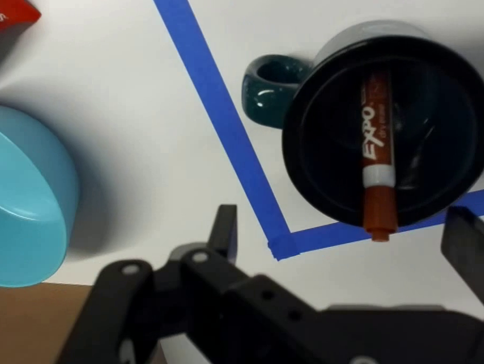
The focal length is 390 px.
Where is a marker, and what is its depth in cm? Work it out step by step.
Pixel: (378, 136)
Edge pixels: (362, 156), (393, 156)
Apparent size = 393 − 362 = 31 px
Real size ≈ 1.7 cm
Depth = focal length × real size / apparent size = 390 × 1.7 / 31 = 21.4 cm
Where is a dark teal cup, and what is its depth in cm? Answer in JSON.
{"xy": [267, 97], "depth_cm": 21.1}
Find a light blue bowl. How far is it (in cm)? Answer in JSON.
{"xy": [17, 195], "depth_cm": 38.3}
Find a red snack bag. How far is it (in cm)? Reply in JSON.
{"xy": [2, 9], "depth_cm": 27.4}
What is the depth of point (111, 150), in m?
0.340
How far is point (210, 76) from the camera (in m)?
0.292
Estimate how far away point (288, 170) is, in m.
0.213
